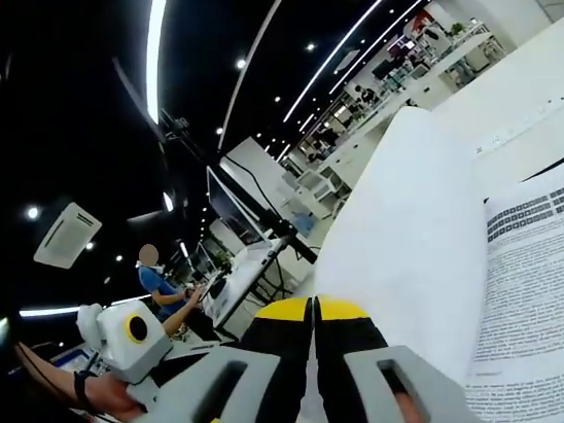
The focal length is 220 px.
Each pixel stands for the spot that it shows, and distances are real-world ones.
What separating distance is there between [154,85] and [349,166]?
2441 millimetres

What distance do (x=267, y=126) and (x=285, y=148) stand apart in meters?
0.789

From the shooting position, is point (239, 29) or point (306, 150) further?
point (306, 150)

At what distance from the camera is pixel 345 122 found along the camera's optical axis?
5.133 metres

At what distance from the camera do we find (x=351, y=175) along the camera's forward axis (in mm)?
2721

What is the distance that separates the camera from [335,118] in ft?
16.928

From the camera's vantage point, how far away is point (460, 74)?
2410mm

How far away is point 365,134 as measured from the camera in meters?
2.421

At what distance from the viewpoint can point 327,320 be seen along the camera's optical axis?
8.3 cm

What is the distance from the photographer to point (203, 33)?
1.921 m

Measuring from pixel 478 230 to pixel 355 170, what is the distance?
8.595ft

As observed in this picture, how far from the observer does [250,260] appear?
60.6 cm

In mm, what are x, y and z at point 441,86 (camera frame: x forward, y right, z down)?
(1383, 1457, -1179)

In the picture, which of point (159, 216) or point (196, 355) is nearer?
point (196, 355)

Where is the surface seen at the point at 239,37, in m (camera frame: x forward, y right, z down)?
(2.346, -0.708, -2.463)

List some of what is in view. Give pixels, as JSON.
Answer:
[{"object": "printed page", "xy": [548, 281]}]

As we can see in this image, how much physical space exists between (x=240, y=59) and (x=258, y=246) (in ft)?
10.550

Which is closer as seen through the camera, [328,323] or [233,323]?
[328,323]
